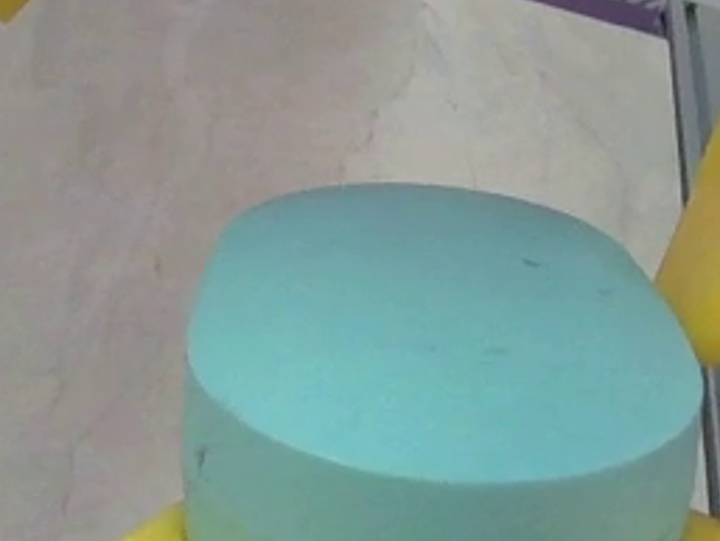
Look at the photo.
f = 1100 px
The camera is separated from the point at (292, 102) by 22.6 in.
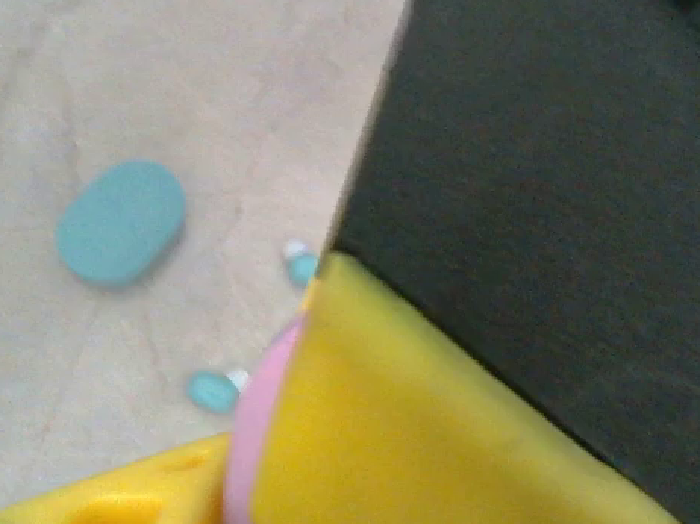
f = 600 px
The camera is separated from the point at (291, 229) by 12.0 in.
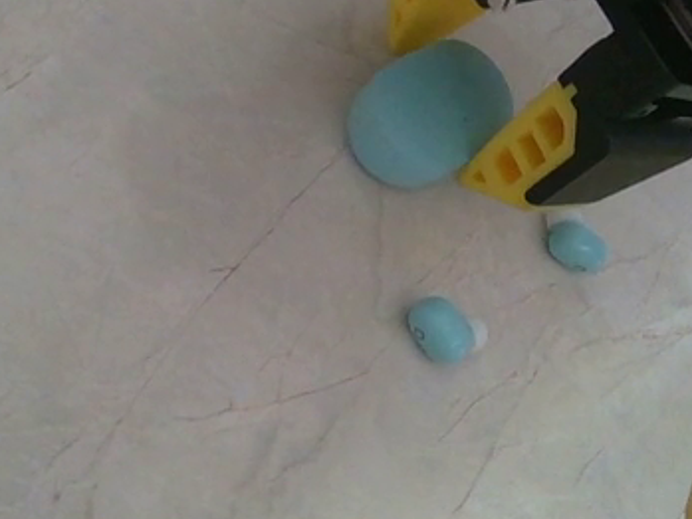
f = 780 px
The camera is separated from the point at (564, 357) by 11.0 in.
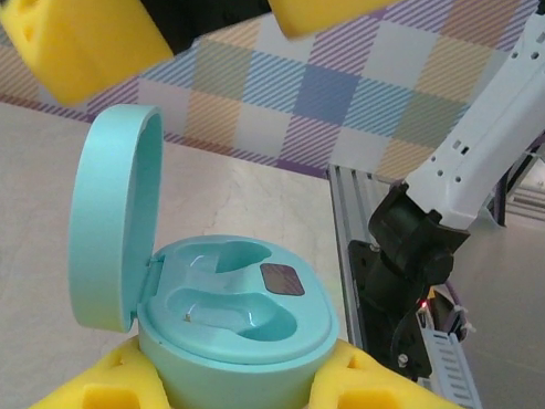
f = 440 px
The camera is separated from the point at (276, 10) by 3.2 in.
